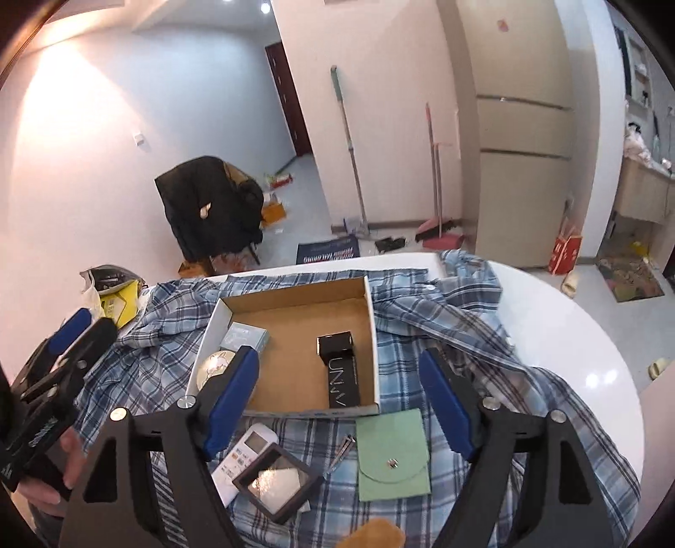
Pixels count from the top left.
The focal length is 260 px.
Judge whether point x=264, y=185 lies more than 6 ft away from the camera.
yes

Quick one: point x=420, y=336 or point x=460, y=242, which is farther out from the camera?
point x=460, y=242

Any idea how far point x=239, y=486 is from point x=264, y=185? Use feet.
10.6 ft

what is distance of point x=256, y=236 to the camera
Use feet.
5.5 ft

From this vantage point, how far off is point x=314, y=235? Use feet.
6.5 ft

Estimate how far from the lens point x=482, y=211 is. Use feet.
3.6 ft

